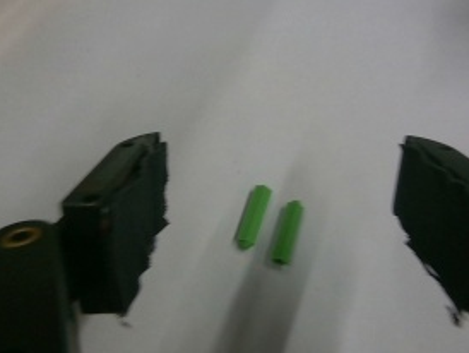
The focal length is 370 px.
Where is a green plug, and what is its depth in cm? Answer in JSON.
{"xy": [257, 203], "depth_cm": 14.7}
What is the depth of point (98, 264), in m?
0.07
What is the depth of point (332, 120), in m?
0.18
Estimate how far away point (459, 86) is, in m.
0.20
